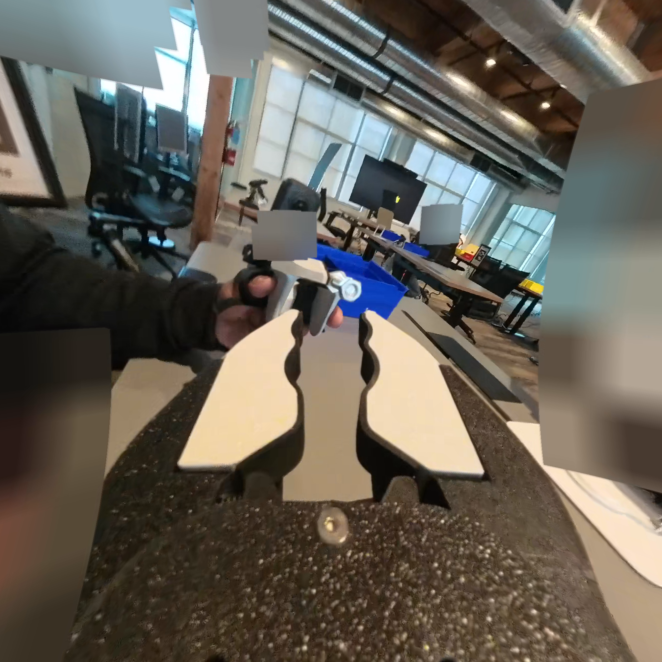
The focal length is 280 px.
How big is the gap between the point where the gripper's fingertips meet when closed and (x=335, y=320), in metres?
0.090

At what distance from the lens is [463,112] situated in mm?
4525

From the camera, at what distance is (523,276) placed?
291.0 centimetres

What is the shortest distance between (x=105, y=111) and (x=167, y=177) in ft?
1.802

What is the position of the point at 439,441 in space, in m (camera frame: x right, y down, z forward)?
(0.026, 0.027, 0.067)

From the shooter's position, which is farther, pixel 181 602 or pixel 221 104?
pixel 221 104

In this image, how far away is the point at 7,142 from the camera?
0.479 m

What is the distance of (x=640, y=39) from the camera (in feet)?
9.126

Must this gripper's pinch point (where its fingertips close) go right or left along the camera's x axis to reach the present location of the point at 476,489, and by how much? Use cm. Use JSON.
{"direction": "right", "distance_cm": 3.1}

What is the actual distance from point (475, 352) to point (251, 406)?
787 mm

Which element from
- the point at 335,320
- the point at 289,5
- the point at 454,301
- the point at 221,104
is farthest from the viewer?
the point at 289,5

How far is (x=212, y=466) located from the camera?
0.062 meters

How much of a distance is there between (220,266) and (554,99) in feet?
18.602

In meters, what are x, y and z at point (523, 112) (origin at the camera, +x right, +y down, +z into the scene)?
(3.264, -3.709, 4.716)

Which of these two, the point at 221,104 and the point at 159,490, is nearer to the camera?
the point at 159,490

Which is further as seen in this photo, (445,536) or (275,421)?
(275,421)

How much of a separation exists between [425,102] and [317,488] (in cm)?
618.9

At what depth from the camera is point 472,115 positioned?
4466mm

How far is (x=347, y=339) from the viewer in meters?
0.547

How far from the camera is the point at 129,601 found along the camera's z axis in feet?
0.131

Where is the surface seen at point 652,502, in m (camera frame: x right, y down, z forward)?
(0.492, 0.263, 0.426)

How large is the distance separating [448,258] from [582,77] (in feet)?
6.942

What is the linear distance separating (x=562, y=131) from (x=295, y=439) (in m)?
6.706

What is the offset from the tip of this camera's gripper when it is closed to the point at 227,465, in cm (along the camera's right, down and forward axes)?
(-2.3, 4.1, -8.1)

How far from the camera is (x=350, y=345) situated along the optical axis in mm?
530

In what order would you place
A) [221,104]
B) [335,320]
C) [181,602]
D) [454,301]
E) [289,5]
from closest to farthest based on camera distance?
[181,602] < [335,320] < [221,104] < [454,301] < [289,5]

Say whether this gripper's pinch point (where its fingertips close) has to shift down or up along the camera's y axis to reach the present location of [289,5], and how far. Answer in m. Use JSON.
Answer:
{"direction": "up", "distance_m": 4.374}
